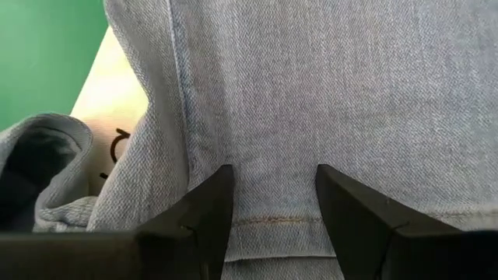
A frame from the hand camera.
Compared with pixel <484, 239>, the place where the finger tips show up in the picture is higher.
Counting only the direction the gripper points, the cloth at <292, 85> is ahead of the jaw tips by 1.8 cm.
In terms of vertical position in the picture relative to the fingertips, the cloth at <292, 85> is further up.
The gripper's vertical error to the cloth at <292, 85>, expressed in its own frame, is 4.0 cm up.
